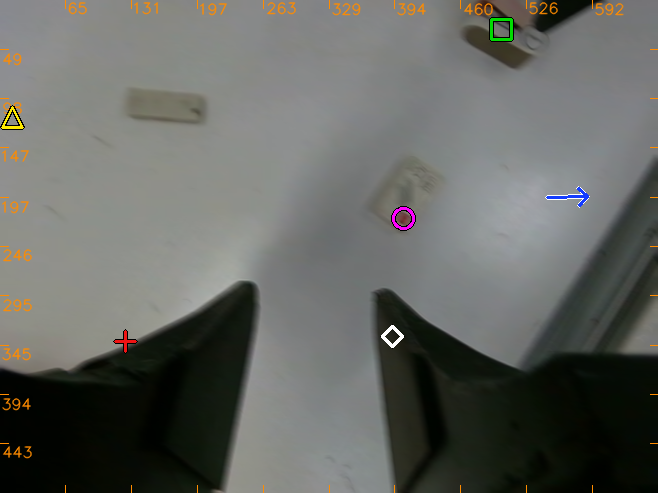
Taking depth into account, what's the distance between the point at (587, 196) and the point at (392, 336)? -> 331mm
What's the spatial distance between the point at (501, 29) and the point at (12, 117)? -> 383mm
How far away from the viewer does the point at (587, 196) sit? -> 350mm
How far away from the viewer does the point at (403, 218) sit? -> 317mm
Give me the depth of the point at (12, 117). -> 301mm
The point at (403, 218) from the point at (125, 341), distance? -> 234mm
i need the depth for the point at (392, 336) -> 104mm
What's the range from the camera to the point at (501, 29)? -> 317mm
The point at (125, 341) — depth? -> 306mm
